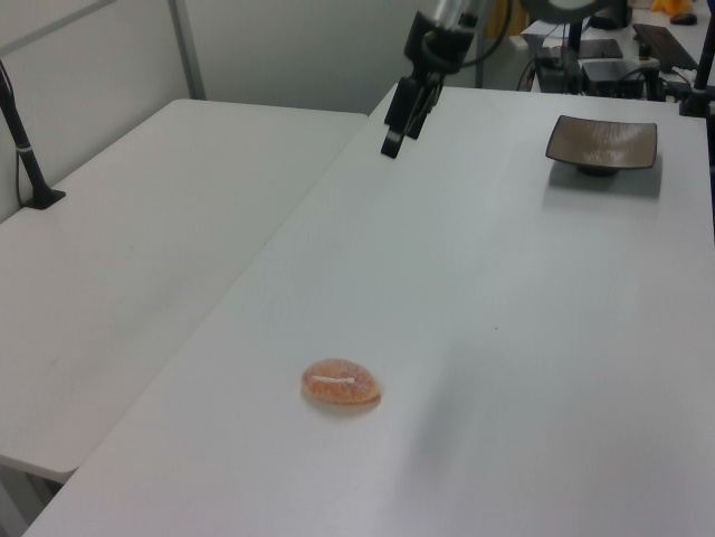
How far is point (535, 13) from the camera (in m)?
0.707
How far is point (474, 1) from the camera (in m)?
0.769
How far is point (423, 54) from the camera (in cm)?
81.3
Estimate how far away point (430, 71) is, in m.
0.819
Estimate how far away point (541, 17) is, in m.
0.707
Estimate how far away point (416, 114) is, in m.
0.844
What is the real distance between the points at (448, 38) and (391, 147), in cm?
14.7
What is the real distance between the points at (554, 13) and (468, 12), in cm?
11.5
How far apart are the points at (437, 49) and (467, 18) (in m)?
0.049
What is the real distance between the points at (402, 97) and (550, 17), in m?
0.192
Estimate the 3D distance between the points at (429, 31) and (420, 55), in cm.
2.9
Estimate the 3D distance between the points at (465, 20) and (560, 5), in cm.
12.8
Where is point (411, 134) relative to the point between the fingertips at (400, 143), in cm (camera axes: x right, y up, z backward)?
1.8, 1.9, -3.4
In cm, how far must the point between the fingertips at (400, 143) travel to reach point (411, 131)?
4.3
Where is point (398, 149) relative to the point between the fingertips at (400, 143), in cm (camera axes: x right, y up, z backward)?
-0.6, -1.6, 4.8
